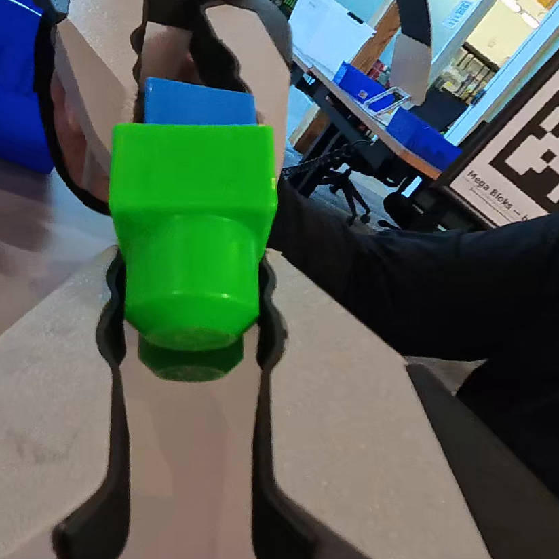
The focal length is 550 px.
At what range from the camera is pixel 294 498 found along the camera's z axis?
71 millimetres

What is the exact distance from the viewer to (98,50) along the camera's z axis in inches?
6.14

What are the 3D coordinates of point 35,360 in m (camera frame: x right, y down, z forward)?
(-0.042, 0.014, 0.088)

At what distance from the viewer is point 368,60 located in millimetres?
4441

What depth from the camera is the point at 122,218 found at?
9.9 cm

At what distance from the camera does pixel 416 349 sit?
50.2 centimetres

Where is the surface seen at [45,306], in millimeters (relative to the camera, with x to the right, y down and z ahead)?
(-46, 5, 101)

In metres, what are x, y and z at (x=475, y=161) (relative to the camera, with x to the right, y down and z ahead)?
(0.326, -0.200, 1.023)

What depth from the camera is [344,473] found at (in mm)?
76

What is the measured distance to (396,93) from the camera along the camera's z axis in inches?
105.08

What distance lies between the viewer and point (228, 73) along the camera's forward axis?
18.6 cm

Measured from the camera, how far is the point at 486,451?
0.270ft
